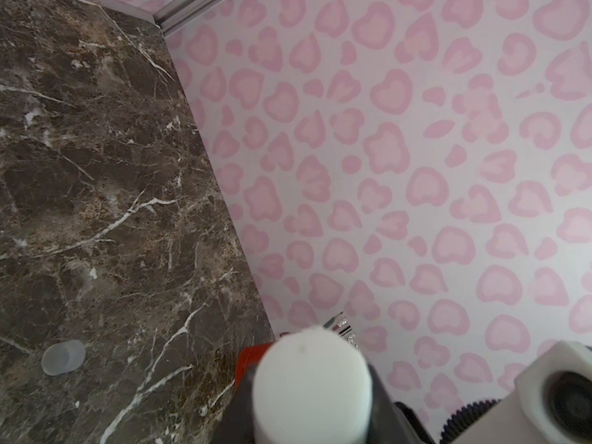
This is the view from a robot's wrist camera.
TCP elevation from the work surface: 33 cm
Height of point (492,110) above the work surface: 48 cm
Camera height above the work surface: 37 cm
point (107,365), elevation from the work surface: 0 cm
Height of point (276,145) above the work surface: 11 cm
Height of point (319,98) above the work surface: 22 cm
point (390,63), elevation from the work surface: 36 cm
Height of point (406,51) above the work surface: 39 cm
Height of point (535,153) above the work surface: 52 cm
